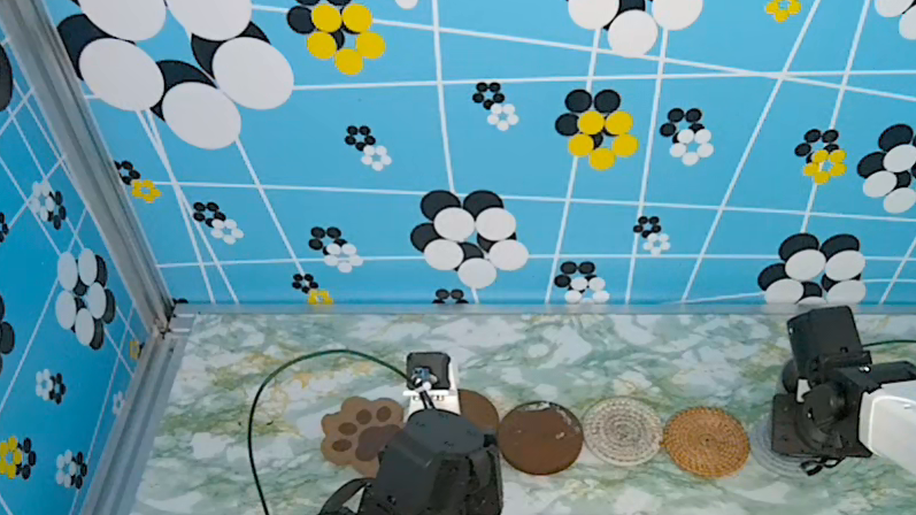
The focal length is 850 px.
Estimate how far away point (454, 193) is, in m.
1.12
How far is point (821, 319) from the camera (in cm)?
80.1
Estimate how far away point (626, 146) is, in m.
1.07
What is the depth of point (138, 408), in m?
1.17
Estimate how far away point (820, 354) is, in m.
0.79
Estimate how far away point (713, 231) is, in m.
1.17
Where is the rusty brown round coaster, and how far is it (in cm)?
(540, 436), 108.9 cm
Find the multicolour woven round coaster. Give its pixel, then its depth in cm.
(620, 432), 108.5 cm
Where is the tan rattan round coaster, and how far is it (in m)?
(705, 442), 1.080 m
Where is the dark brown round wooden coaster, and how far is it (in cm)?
(476, 409), 111.3 cm
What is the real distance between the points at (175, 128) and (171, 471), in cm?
42.7
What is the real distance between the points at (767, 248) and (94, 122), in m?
0.89
